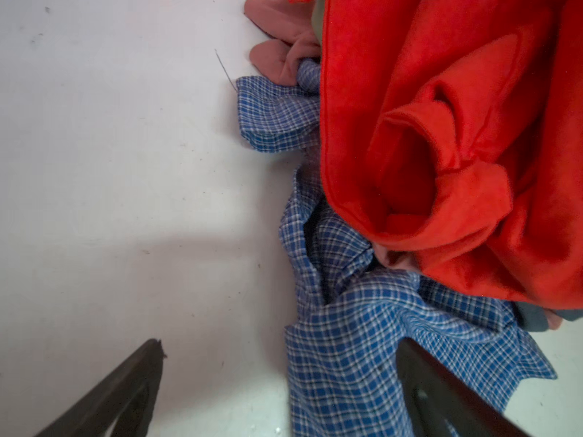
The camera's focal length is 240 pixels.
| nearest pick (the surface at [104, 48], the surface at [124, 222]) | the surface at [124, 222] |
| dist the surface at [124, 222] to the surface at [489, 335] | 9.0 inches |
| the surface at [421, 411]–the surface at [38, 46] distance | 11.7 inches |
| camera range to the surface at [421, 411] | 3.2 inches |
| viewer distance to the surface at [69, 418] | 2.3 inches |
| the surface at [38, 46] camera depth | 6.5 inches |
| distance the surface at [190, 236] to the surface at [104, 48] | 6.3 inches |
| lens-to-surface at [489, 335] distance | 5.9 inches |
